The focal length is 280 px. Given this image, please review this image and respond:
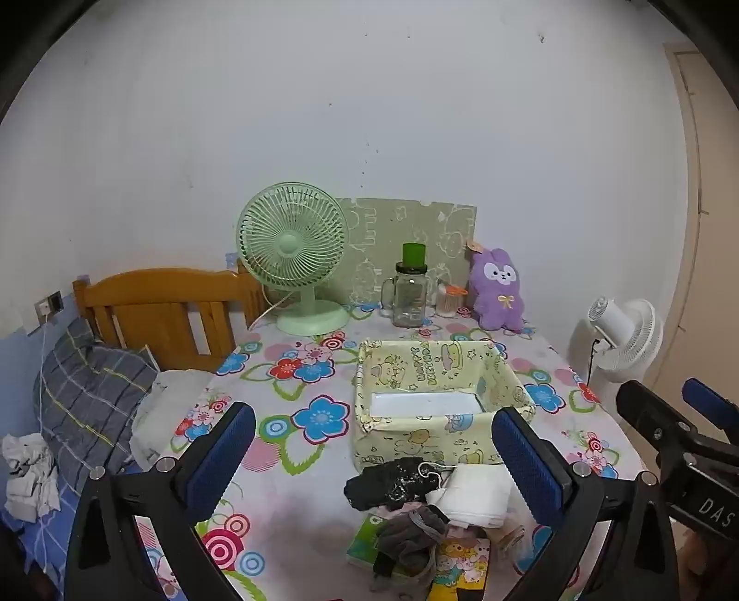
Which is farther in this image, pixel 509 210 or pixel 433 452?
pixel 509 210

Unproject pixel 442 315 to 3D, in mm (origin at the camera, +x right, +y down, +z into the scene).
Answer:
(181, -21, 719)

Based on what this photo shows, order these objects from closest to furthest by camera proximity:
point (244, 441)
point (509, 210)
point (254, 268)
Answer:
point (244, 441)
point (254, 268)
point (509, 210)

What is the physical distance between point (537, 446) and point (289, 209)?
1.646 feet

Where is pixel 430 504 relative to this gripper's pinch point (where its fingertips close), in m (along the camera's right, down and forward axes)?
(0.052, 0.127, 0.083)

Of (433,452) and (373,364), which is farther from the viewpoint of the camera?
(373,364)

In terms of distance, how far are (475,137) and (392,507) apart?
78.3cm

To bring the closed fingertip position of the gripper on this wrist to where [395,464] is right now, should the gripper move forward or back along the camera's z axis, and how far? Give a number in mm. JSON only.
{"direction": "forward", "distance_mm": 132}

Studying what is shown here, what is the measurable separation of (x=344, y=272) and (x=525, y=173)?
0.577m

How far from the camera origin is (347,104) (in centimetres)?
55.1

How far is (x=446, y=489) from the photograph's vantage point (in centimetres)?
24.1

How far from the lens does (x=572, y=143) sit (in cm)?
55.7

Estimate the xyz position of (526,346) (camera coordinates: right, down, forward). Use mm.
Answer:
(347, 53, 575)

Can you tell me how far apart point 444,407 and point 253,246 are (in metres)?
0.437

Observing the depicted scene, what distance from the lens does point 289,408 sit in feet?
1.318

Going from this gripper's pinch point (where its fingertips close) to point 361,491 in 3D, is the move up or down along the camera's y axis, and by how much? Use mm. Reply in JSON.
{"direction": "down", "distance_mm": 136}

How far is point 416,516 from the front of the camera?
0.644 ft

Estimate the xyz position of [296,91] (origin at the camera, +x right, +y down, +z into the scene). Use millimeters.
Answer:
(-194, -590, 526)

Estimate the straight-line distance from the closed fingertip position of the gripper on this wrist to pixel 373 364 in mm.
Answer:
270

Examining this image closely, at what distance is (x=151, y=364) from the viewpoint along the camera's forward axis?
759 millimetres

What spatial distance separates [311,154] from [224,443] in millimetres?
712

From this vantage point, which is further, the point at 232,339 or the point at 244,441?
the point at 232,339

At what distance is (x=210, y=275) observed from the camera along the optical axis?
27.61 inches

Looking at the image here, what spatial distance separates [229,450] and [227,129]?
0.815 m

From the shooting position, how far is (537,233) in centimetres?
69.0

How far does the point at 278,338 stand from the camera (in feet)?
1.948

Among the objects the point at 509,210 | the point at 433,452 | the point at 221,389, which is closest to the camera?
the point at 433,452
